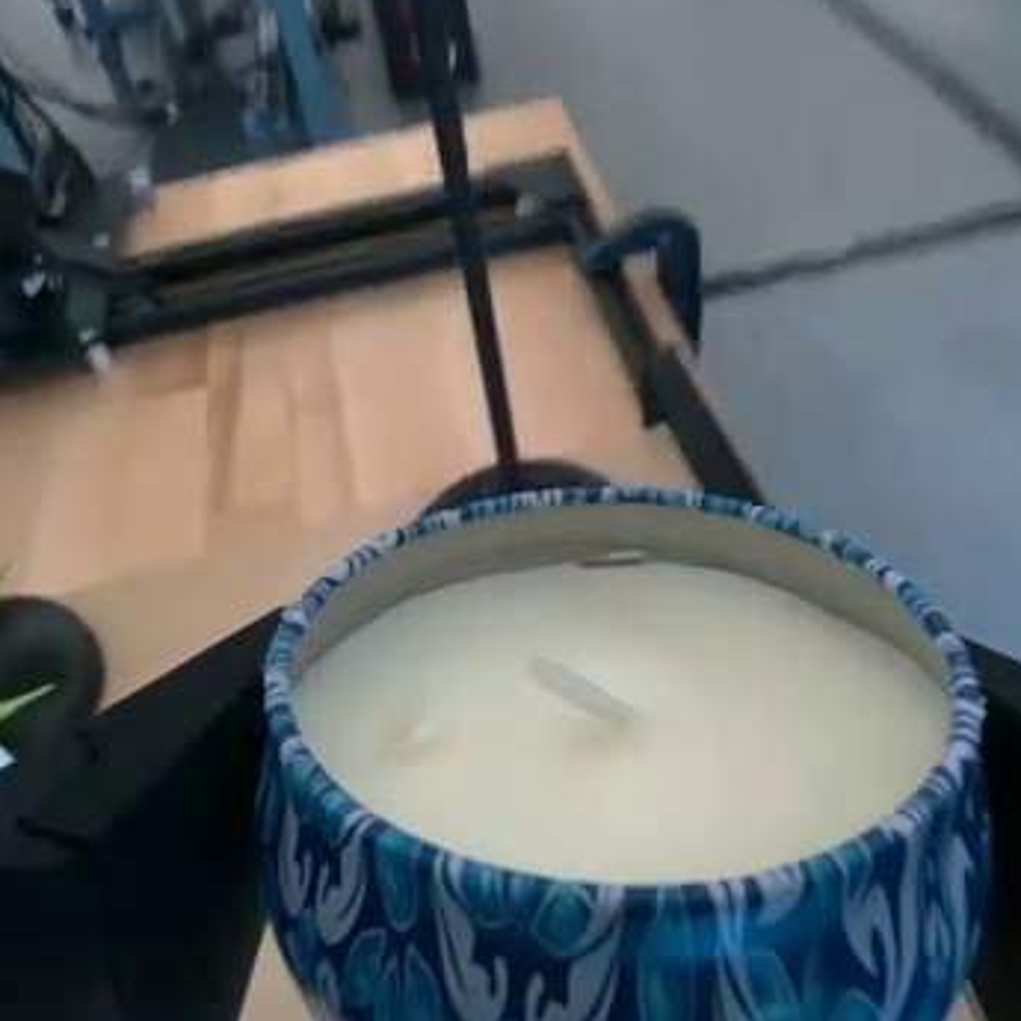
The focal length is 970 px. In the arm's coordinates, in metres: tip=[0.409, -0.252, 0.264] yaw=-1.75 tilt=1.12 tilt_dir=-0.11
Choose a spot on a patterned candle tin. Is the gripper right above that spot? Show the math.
Patterned candle tin: pixel (619, 744)
Spot straight below the gripper: (604, 655)
Offset right in the picture ≈ 0.002 m
Offset up in the picture ≈ -0.021 m
Picture right, in the arm's axes = (cos(yaw), sin(yaw)) = (cos(-1.75), sin(-1.75)) = (-0.178, -0.984)
Picture up, in the arm's axes = (-sin(yaw), cos(yaw)) = (0.984, -0.178)
Move = offset right · picture right + offset up · picture up = 0.002 · (-0.178, -0.984) + (-0.021) · (0.984, -0.178) = (-0.021, 0.002) m
Goal = tip + move = (0.409, -0.252) + (-0.021, 0.002) = (0.388, -0.250) m
Distance to move = √((-0.021)² + 0.002²) = 0.021 m
Lined up (within 0.02 m)? 0.021 ≥ 0.02, so no
